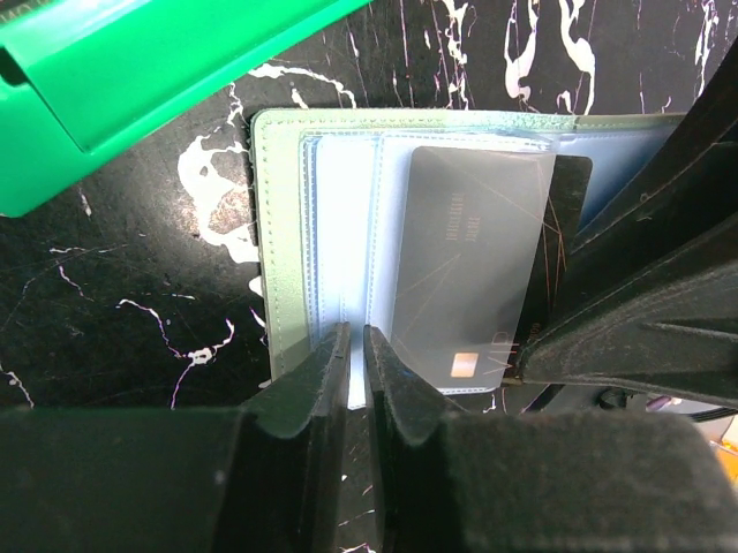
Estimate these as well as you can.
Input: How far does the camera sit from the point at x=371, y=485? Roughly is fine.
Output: Around 19 centimetres
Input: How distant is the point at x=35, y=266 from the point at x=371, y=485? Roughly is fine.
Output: Around 15 centimetres
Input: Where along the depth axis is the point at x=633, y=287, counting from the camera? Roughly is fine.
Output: Around 12 centimetres
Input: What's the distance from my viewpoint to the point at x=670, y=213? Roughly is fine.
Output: Around 14 centimetres
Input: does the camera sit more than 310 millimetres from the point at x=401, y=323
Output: No
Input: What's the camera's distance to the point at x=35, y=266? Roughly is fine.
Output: Around 10 centimetres
